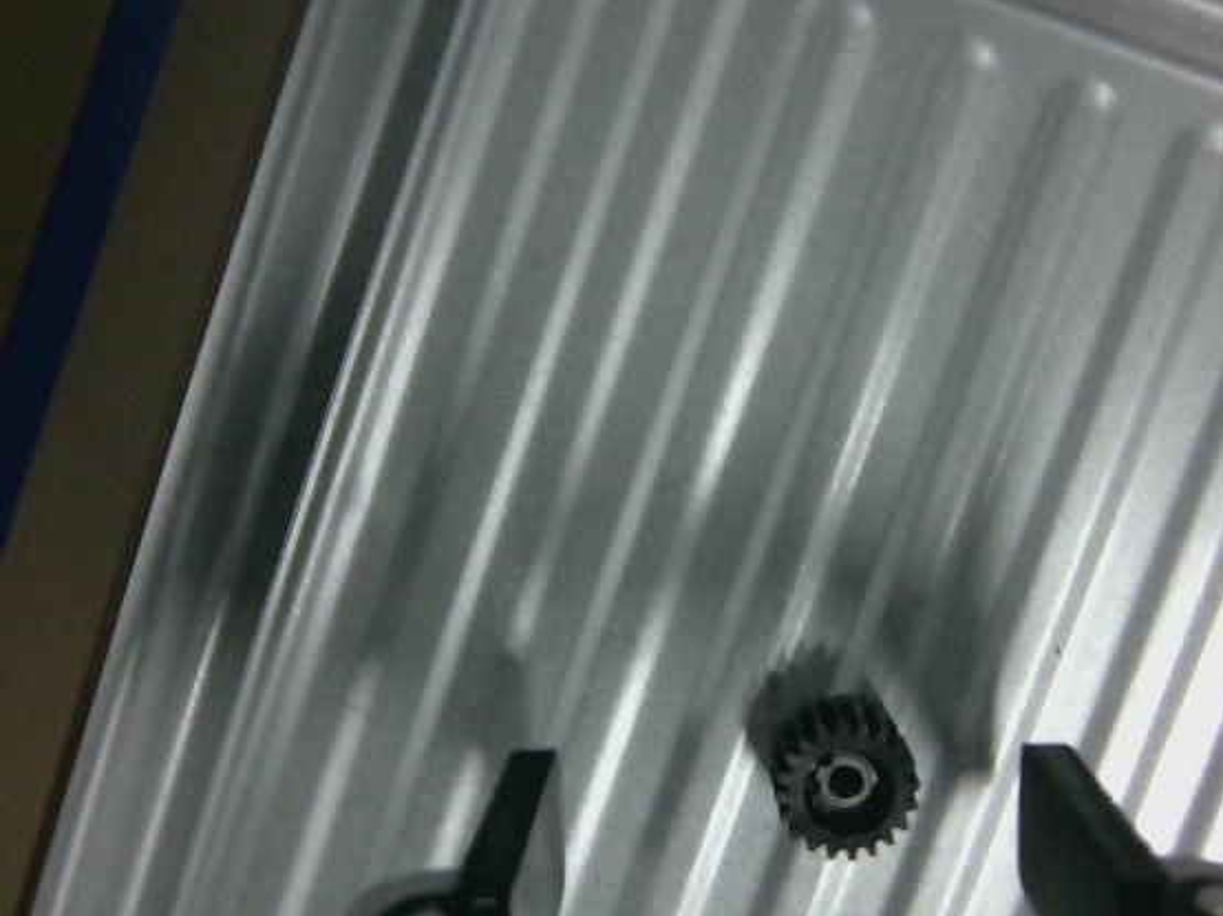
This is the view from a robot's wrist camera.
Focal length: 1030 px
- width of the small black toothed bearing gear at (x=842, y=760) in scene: 22 millimeters
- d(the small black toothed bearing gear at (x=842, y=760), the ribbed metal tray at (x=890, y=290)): 73 millimeters
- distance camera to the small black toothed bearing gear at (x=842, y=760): 159 millimeters
